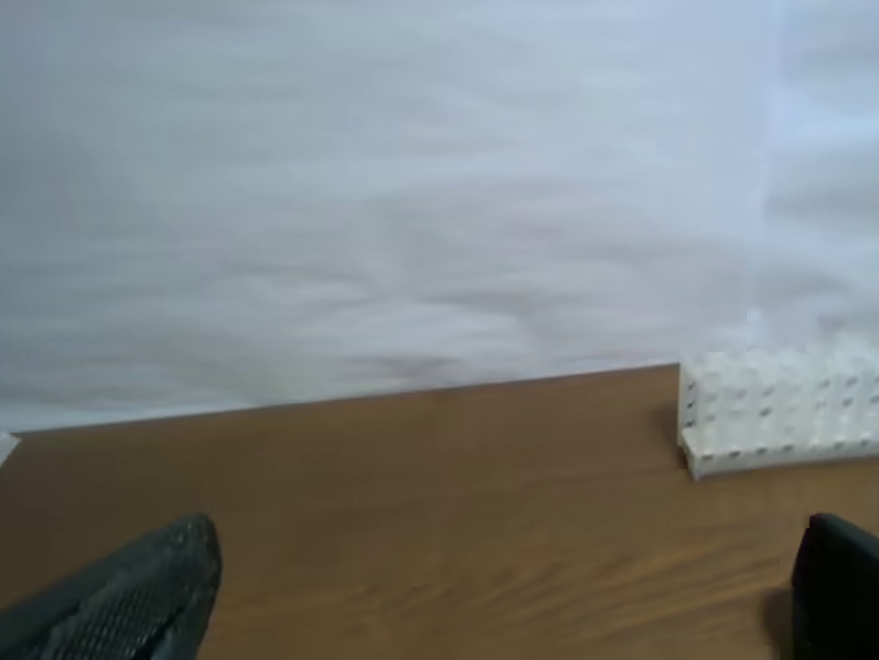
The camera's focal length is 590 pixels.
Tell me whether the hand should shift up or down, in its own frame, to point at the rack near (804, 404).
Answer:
down
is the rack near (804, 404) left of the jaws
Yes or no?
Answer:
no
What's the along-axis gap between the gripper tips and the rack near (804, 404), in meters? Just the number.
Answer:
0.329
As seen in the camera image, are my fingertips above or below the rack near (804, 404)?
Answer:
below
